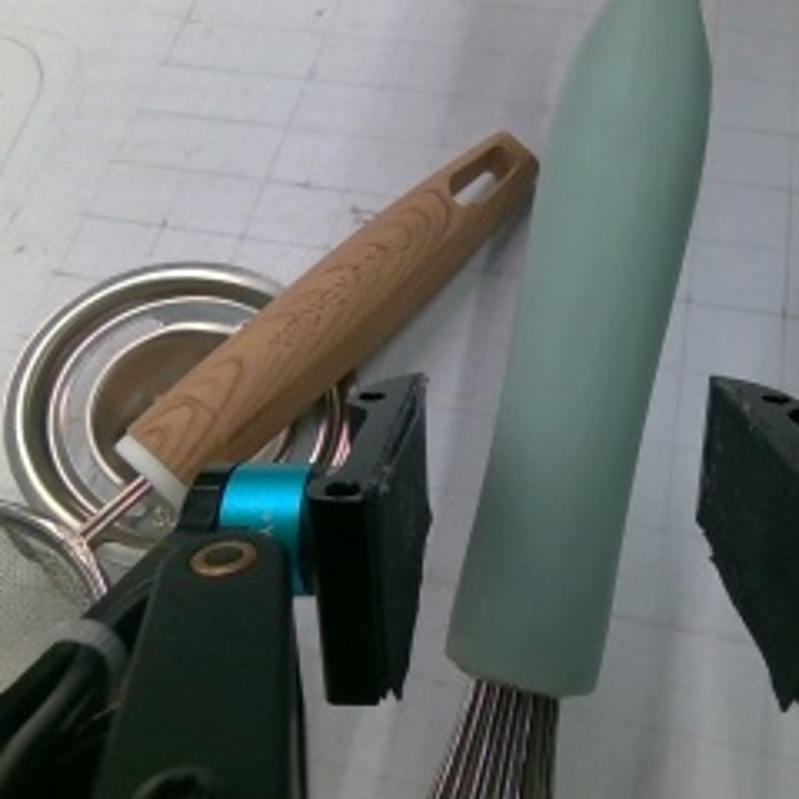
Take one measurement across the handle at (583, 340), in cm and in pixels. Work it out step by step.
Physical span ~ 1.9 cm
Opposite edges: (514, 326), (658, 356)
Span in the image = sqrt((658 - 514)**2 + (356 - 326)**2) = 147 px
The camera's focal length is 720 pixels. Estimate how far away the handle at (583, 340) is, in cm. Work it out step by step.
Distance = focal length * physical span / span in the image = 720 * 1.9 / 147 = 9.3 cm
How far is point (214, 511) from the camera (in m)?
0.081
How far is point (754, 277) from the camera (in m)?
0.182
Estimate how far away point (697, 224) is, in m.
0.189
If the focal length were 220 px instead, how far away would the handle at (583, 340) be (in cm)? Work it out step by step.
Distance = focal length * physical span / span in the image = 220 * 1.9 / 147 = 2.8 cm
